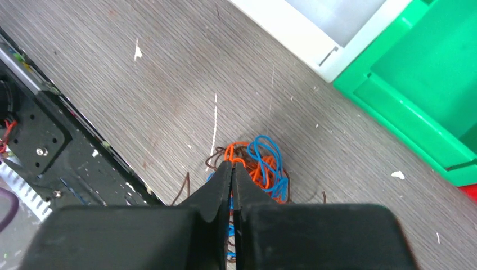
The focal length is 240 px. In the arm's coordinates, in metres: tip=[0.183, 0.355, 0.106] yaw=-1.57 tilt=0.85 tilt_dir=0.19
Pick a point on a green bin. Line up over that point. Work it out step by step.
Green bin: at (408, 80)
Where the gripper would land: (249, 154)
Gap right in the image ≈ 0.134 m
Gap up in the image ≈ 0.065 m
Image right, in the arm's axes = (cos(yaw), sin(yaw)) = (cos(-1.57), sin(-1.57)) = (0.001, -1.000)
Image up, in the arm's axes = (-sin(yaw), cos(yaw)) = (1.000, 0.001)
Move = gap right × image right + gap up × image up = 0.134 × (0.001, -1.000) + 0.065 × (1.000, 0.001) = (0.065, -0.134) m
Target = tip + move = (0.183, 0.355) + (0.065, -0.134) = (0.248, 0.221) m
Distance to move = √(0.065² + (-0.134)²) = 0.149 m
Lined up already (within 0.02 m)? 0.149 ≥ 0.02, so no
